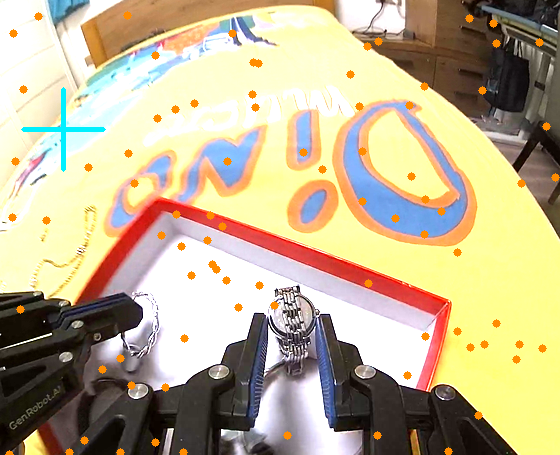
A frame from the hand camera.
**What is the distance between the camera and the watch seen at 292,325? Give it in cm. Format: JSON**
{"answer_cm": 11}

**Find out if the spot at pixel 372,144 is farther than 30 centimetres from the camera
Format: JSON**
{"answer": false}

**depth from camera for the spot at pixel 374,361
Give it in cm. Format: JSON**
{"answer_cm": 12}

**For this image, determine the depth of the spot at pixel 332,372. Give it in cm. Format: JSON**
{"answer_cm": 7}

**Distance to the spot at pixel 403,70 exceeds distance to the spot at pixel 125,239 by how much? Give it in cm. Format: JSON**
{"answer_cm": 93}

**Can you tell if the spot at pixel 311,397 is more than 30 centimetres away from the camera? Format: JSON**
{"answer": false}

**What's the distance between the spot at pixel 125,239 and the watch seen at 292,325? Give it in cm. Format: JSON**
{"answer_cm": 14}

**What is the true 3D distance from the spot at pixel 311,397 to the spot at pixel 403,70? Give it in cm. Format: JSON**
{"answer_cm": 148}

